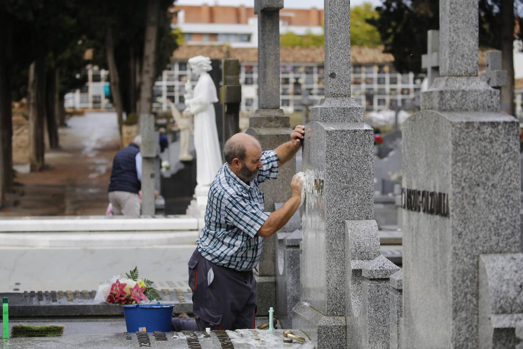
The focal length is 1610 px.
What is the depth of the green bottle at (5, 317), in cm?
907.9
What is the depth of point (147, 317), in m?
10.459
